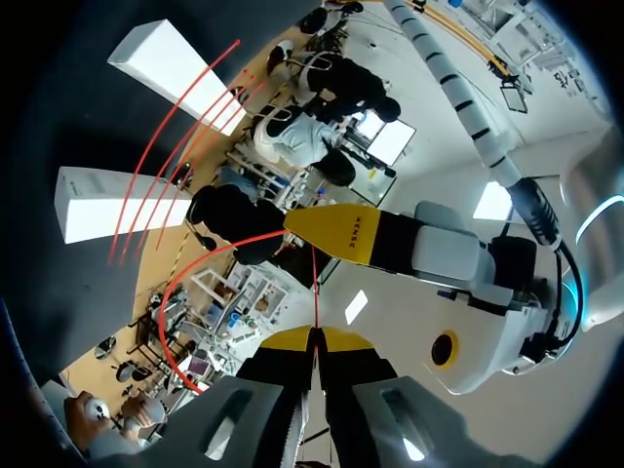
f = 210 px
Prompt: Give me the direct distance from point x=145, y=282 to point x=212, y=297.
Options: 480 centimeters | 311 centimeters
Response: 311 centimeters

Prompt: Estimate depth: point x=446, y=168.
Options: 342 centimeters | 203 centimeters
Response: 342 centimeters

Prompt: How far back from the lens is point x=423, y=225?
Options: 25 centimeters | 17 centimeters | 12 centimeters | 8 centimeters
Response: 8 centimeters

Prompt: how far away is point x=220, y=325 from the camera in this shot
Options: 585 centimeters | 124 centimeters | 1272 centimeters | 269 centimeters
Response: 269 centimeters

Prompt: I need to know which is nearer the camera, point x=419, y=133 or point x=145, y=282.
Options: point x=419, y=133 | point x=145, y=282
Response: point x=145, y=282

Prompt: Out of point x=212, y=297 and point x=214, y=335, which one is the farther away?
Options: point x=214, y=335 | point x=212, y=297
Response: point x=212, y=297

